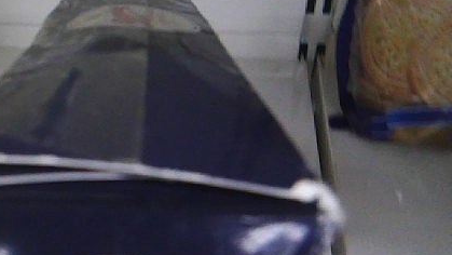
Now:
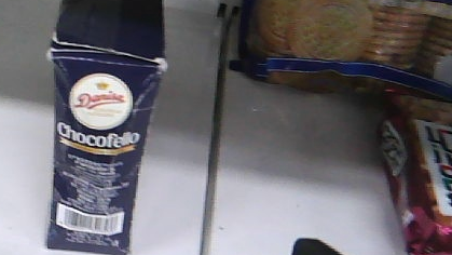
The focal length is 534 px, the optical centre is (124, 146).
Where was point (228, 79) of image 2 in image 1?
[331, 142]
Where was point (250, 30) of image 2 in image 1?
[353, 76]
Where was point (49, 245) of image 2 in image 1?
out of view
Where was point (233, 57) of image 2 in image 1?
[333, 112]
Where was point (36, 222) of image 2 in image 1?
out of view
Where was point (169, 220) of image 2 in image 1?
out of view
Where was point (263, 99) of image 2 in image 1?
[387, 166]
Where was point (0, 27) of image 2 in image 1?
hidden
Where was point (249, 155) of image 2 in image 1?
out of view
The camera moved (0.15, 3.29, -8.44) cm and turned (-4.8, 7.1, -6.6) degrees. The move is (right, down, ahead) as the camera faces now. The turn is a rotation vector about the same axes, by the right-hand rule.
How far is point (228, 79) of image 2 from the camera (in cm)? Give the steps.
Match in image 1: (331, 142)
Lens distortion: small
With the camera's turn undone = (331, 142) rotated by (4.8, -7.1, 6.6) degrees = (260, 117)
Disparity in y = 117 - 79 = 38 px
Pixels from centre = 117 - 146 = -29 px
Depth = (focal length * move down - pixels from centre * move ahead) / disparity = (534 * 3.29 - (-29) * (-8.44)) / 38 = (1756.86 - 244.76) / 38 = 1512.1 / 38 = 39.8 cm
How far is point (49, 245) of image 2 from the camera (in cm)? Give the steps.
Match in image 1: out of view, so can't triangulate
Depth ≈ 26.8 cm
